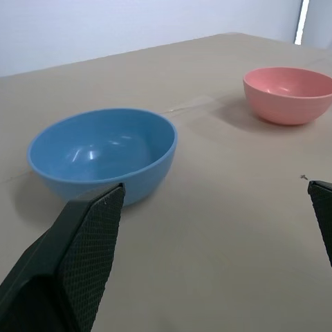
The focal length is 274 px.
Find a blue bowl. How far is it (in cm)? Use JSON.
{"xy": [103, 151], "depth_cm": 30.0}
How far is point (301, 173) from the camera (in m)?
0.29
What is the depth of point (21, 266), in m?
0.06
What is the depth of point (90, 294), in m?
0.07
